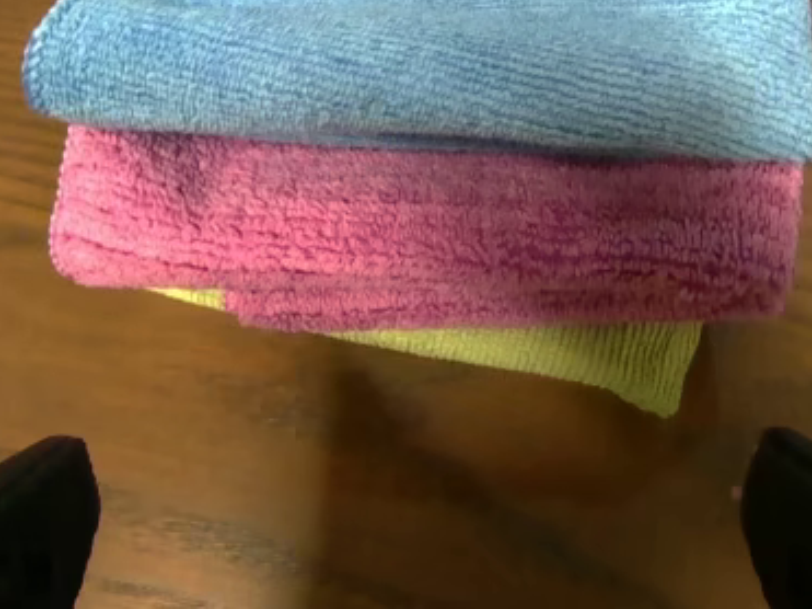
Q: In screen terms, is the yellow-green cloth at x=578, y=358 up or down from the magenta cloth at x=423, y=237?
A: down
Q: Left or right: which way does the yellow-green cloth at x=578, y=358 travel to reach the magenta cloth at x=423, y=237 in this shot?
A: left
